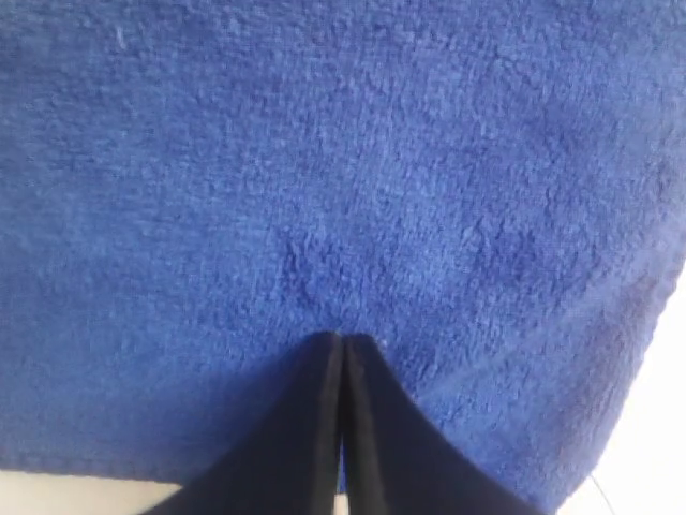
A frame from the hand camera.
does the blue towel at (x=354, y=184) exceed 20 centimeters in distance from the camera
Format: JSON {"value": false}
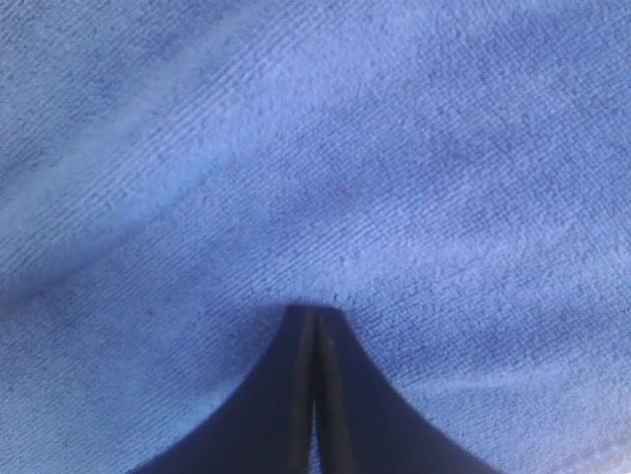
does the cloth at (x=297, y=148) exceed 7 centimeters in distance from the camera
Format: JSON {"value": true}
